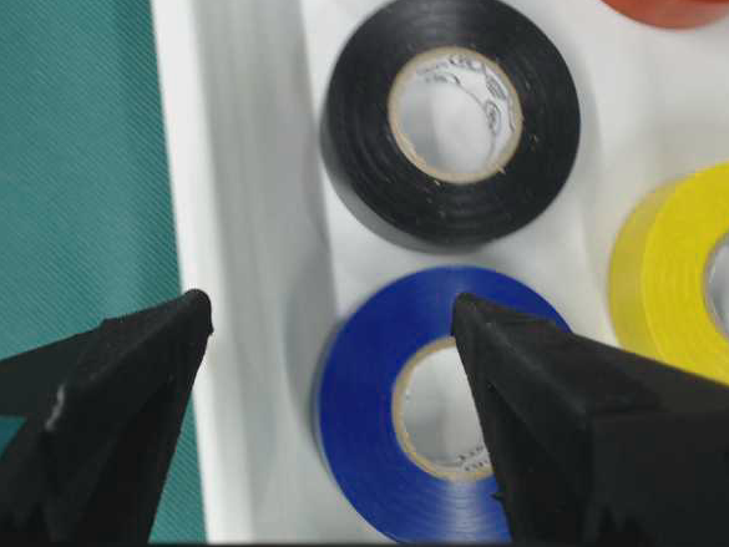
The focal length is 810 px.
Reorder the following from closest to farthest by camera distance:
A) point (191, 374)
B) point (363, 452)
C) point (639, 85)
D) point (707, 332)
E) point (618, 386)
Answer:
point (618, 386)
point (191, 374)
point (363, 452)
point (707, 332)
point (639, 85)

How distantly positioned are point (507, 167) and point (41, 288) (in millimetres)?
131

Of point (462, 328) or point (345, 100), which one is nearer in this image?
point (462, 328)

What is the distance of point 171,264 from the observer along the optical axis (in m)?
0.224

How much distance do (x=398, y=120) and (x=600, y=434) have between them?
144 mm

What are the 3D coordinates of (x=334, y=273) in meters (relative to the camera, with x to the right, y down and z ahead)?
(-0.009, 0.000, 0.231)

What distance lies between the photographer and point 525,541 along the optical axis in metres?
0.116

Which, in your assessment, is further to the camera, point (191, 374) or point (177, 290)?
point (177, 290)

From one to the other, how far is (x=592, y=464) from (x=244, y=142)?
0.160 meters

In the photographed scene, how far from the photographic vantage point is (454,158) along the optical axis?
0.240m

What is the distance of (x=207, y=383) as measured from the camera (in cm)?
18.3

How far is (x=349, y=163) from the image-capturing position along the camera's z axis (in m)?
0.215

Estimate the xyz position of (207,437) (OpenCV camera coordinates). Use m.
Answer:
(-0.036, 0.037, 0.182)

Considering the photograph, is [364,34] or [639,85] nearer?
[364,34]

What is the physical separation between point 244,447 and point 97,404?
0.090 metres

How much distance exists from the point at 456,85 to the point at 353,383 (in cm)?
9.6

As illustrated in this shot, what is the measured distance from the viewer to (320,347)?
0.747ft

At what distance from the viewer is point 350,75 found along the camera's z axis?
0.218 metres

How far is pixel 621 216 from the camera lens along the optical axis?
0.248 meters

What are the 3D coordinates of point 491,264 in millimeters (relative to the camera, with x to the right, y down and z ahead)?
(37, -3, 239)

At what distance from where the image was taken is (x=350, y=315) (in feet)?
0.754

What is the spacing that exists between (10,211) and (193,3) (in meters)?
0.078

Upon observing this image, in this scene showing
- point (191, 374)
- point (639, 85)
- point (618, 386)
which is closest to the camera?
point (618, 386)
